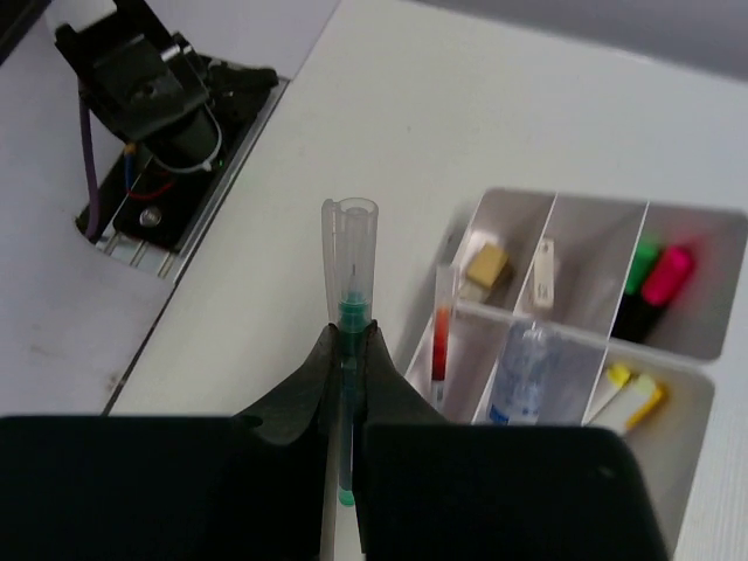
need width of the small yellowish eraser located at (486, 265)
Tell me briefly.
The small yellowish eraser located at (486, 265): about 2.4 cm.
Please, the length of the small yellowish eraser located at (486, 265)? Tell me briefly.
Around 3.6 cm, longest side.
